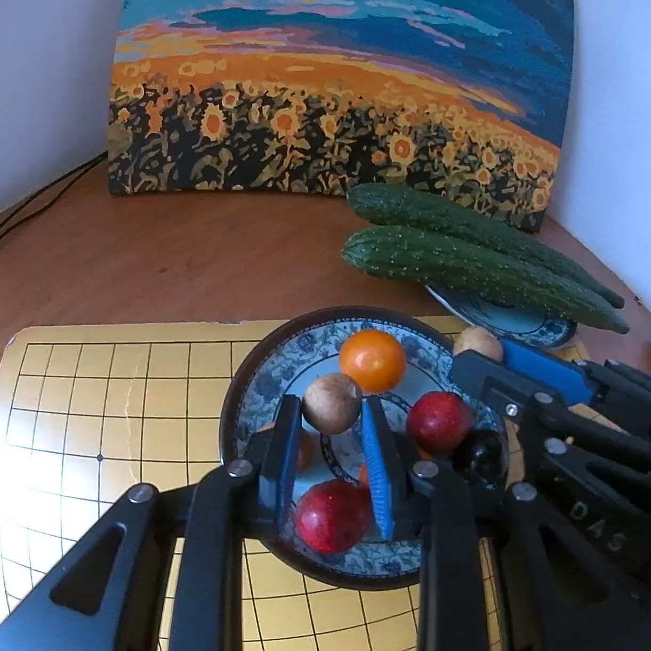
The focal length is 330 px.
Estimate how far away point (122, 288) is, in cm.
19.1
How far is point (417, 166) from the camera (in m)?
0.28
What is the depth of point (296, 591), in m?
0.11
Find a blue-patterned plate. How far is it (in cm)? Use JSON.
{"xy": [248, 385], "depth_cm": 15.1}
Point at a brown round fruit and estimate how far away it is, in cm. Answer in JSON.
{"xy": [332, 403], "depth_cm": 11.4}
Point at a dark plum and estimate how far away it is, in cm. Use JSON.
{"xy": [481, 451], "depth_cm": 13.3}
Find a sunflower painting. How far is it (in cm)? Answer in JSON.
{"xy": [336, 91], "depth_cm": 23.4}
